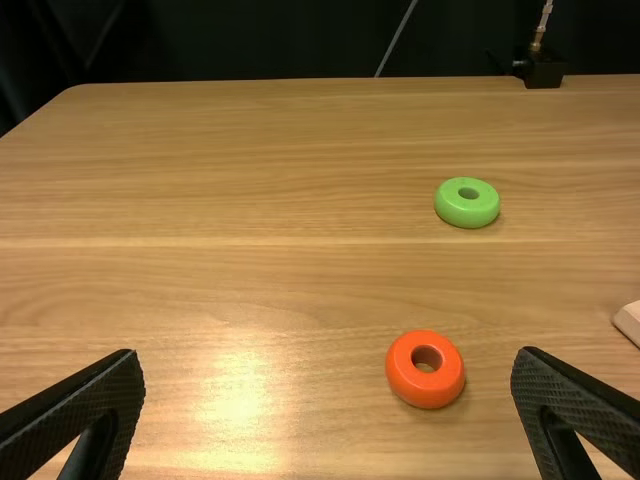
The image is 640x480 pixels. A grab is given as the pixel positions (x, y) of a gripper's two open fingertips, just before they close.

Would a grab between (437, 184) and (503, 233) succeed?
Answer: Yes

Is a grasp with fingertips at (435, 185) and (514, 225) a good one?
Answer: Yes

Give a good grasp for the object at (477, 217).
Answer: [[422, 199], [510, 218]]

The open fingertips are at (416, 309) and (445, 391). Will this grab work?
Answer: No

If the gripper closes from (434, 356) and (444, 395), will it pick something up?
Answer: No

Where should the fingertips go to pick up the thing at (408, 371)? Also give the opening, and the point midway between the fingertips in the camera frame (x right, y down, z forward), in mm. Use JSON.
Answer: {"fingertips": [[367, 356], [480, 397]], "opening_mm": 64, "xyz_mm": [56, 78, 220]}

